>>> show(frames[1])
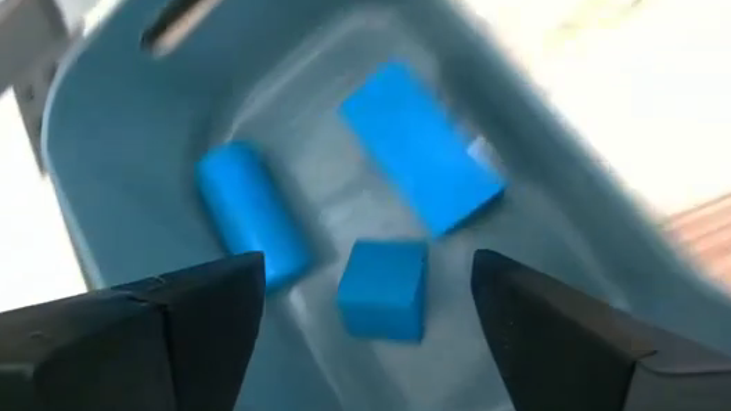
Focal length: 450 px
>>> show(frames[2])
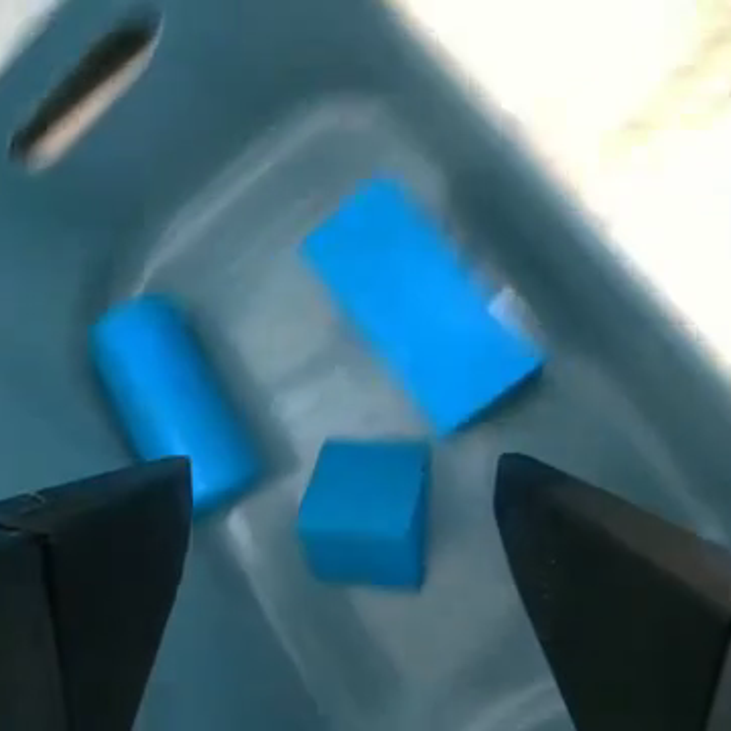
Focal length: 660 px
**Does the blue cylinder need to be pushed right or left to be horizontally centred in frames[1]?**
right

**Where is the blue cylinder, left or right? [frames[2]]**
left

